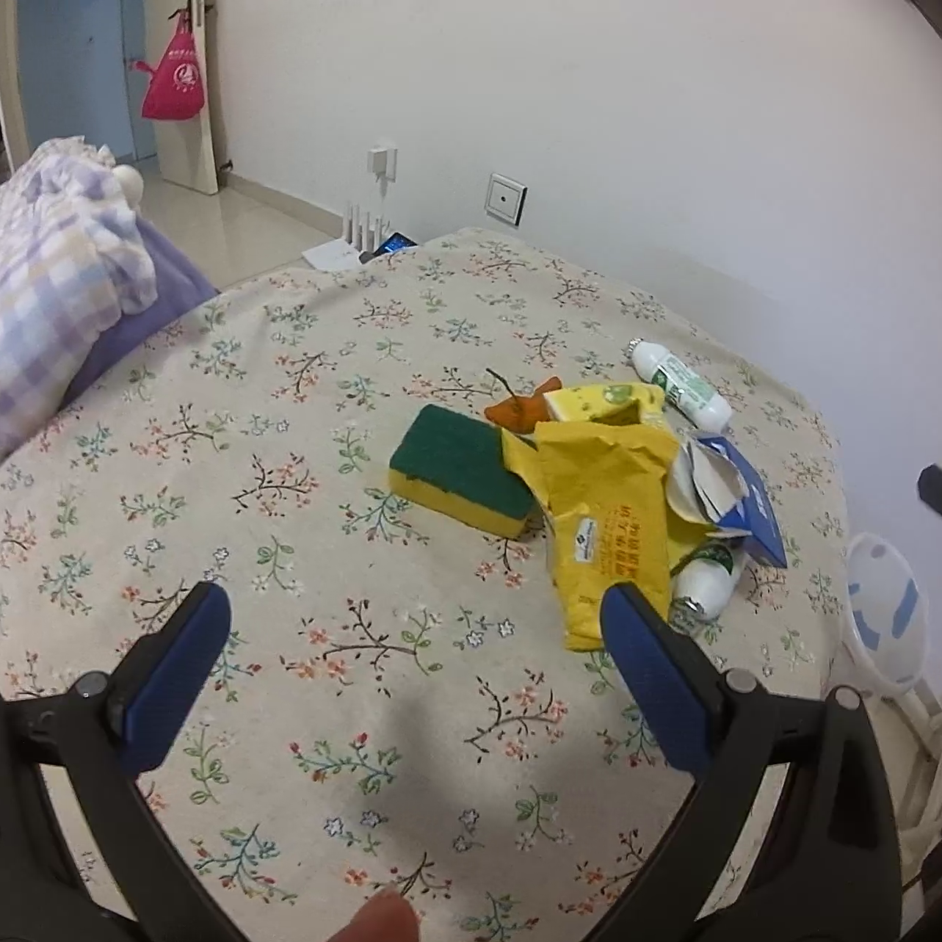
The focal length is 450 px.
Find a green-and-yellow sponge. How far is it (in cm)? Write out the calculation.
Position in the image: (446, 465)
Edge pixels: (448, 515), (487, 423)
Span in pixels = sqrt((487 - 448)^2 + (515 - 423)^2) = 100 px
Real span ≈ 6.2 cm
Distance = focal length * real span / span in pixels = 450 * 6.2 / 100 = 27.9 cm
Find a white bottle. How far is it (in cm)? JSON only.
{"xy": [654, 363], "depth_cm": 35.4}
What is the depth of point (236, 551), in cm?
24.8
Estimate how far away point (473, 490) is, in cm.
25.0
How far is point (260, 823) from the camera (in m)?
0.154
